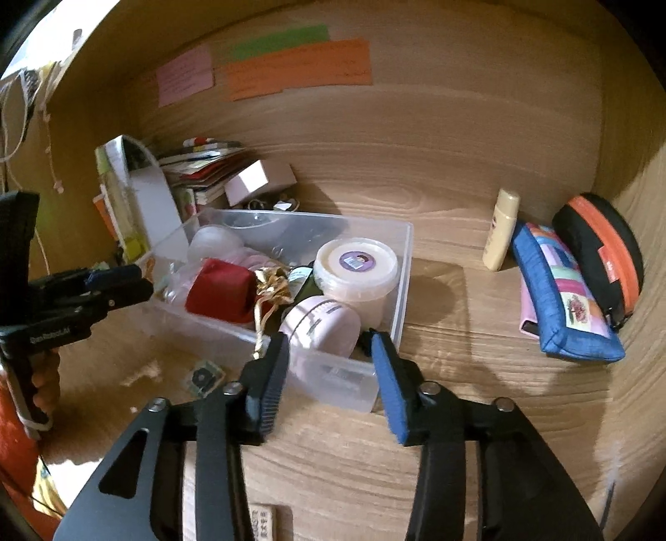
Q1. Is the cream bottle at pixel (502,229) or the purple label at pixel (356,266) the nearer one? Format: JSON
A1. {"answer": "purple label"}

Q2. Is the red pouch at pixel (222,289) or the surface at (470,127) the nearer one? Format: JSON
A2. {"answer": "red pouch at pixel (222,289)"}

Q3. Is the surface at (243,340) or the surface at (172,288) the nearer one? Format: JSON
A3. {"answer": "surface at (243,340)"}

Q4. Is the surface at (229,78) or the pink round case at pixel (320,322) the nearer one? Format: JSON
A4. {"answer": "pink round case at pixel (320,322)"}

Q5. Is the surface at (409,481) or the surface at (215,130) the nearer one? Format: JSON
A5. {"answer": "surface at (409,481)"}

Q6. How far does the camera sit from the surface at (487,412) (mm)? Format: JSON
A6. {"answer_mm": 62}

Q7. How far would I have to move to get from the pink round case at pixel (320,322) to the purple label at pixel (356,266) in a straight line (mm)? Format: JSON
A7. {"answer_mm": 62}

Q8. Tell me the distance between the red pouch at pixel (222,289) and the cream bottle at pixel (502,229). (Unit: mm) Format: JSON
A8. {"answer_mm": 290}

